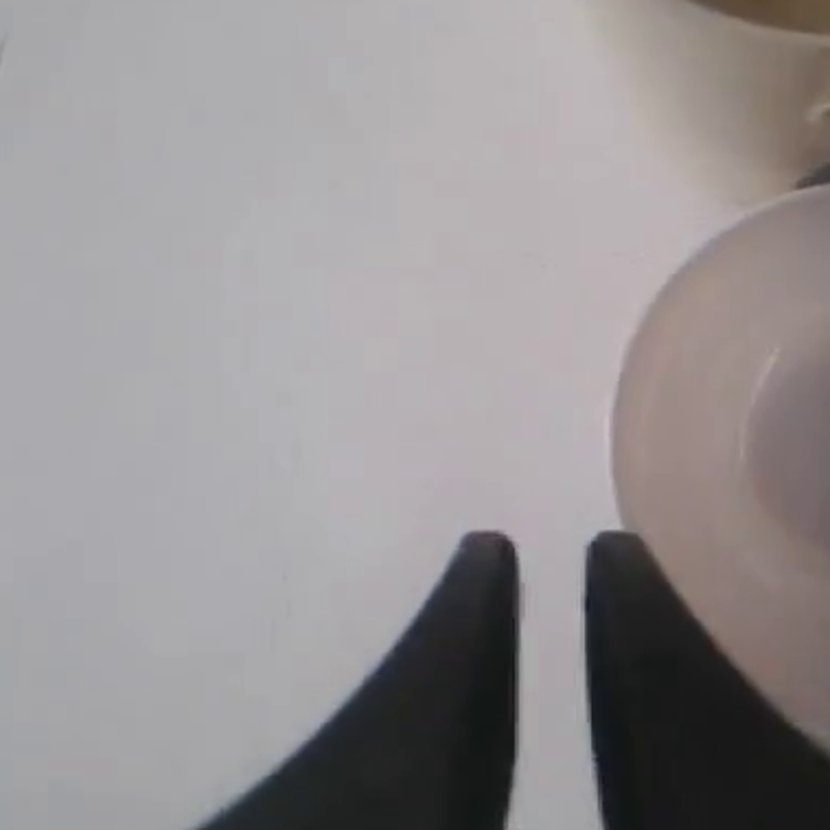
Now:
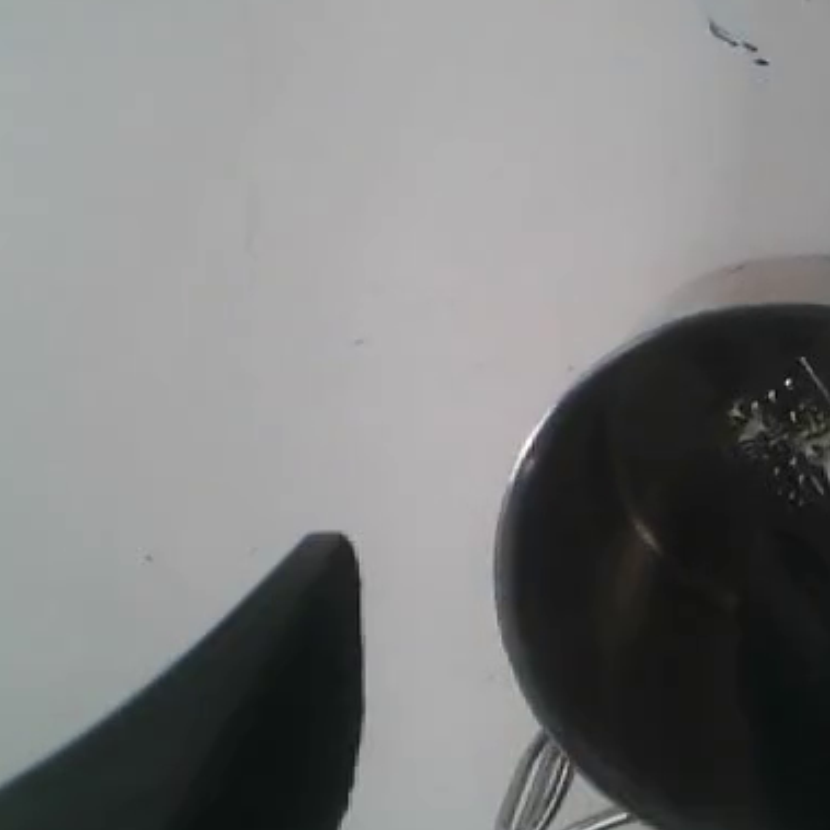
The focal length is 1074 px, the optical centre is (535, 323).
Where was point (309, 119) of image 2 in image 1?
[306, 658]
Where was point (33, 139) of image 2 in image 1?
[57, 657]
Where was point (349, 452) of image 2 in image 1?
out of view
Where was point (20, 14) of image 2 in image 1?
[66, 549]
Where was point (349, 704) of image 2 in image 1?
on the gripper
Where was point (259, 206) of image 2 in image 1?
[251, 732]
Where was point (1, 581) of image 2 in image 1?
out of view
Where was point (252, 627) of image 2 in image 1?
on the gripper
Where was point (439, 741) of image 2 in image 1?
out of view
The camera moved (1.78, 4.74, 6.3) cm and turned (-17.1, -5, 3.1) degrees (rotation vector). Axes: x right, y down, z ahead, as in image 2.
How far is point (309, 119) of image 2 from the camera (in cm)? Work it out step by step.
Match in image 1: (306, 658)
Lens distortion: small
Corrected for the turn = (306, 658) rotated by (17.1, 5, -3.1) degrees = (420, 334)
Disparity in y = 334 - 119 = 215 px
Pixels from centre = 334 - 323 = 11 px
Depth = (focal length · move down - pixels from centre · move ahead) / disparity = (1074 · 4.74 - 11 · 6.3) / 215 = (5090.76 - 69.3) / 215 = 5021.46 / 215 = 23.4 cm
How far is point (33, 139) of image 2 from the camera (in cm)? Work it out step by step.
Match in image 1: (57, 657)
Lens distortion: small
Corrected for the turn = (57, 657) rotated by (17.1, 5, -3.1) degrees = (194, 342)
Disparity in y = 342 - 139 = 203 px
Pixels from centre = 342 - 323 = 19 px
Depth = (focal length · move down - pixels from centre · move ahead) / disparity = (1074 · 4.74 - 19 · 6.3) / 203 = (5090.76 - 119.7) / 203 = 4971.06 / 203 = 24.5 cm
